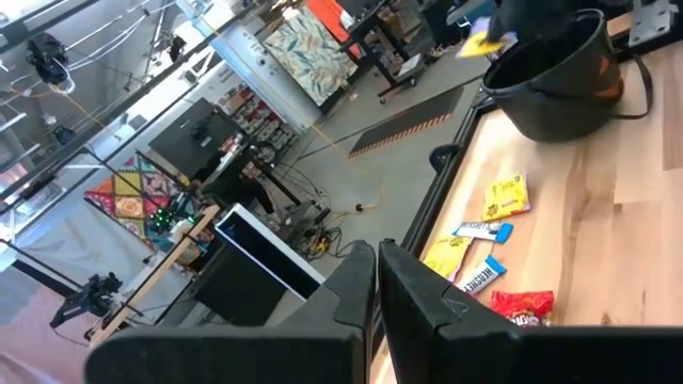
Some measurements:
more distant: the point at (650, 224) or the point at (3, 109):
The point at (3, 109)
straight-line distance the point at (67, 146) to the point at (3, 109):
2.0 feet
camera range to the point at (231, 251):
8.5 feet
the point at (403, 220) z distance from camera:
7.6 feet
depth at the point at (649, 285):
1.1 feet
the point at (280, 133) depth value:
18.2 feet
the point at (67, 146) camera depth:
12.7 feet
